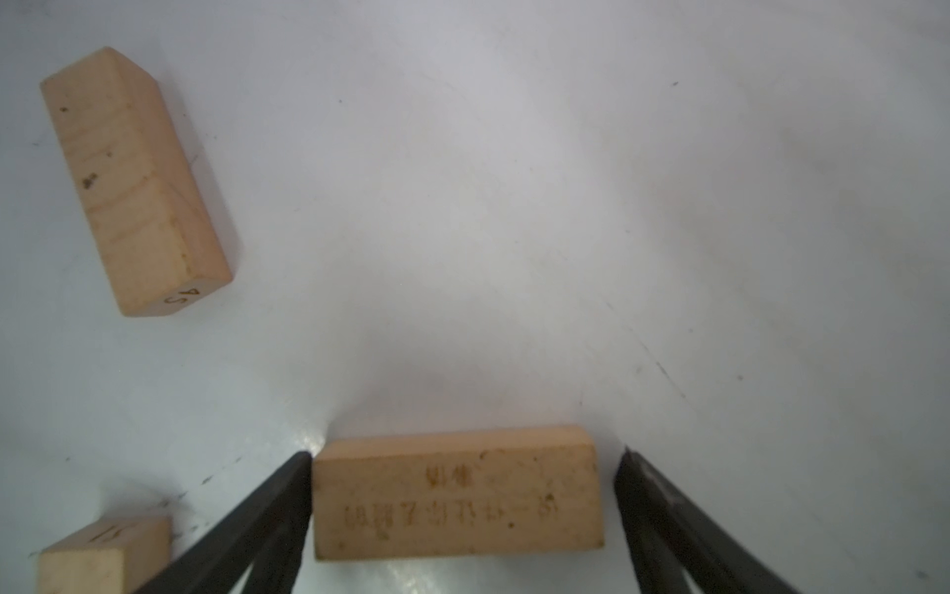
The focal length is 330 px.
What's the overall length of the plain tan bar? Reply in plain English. In the real world, the longest dimension of the plain tan bar is about 7.7 cm.
